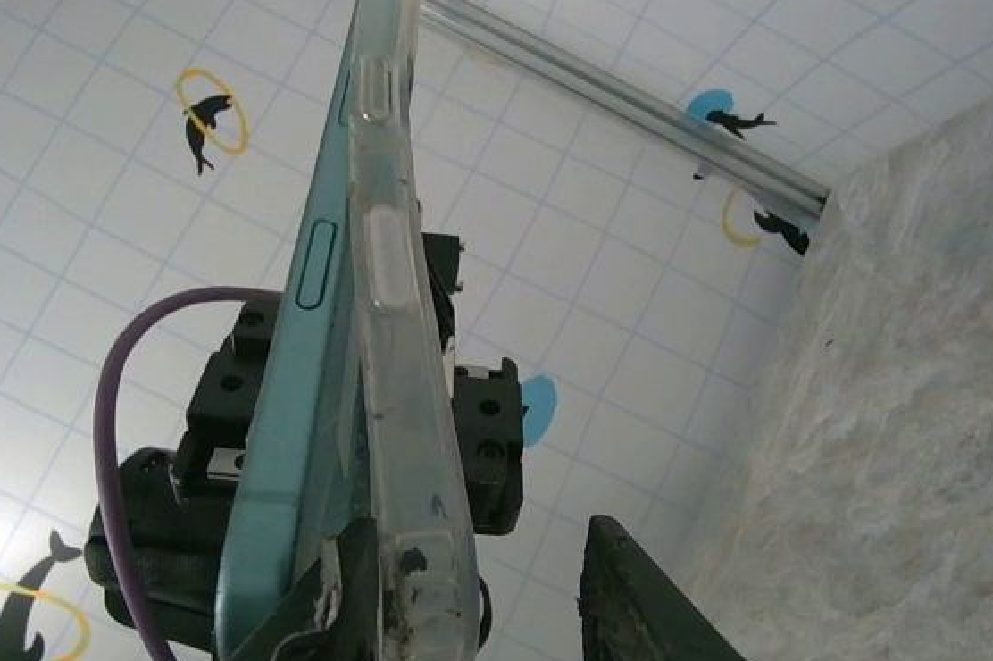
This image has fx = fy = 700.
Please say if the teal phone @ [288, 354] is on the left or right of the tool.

Pretty sure it's left.

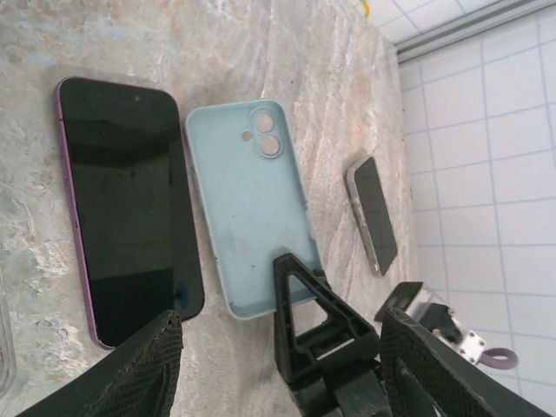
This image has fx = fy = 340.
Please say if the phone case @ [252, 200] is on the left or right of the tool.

Pretty sure it's left.

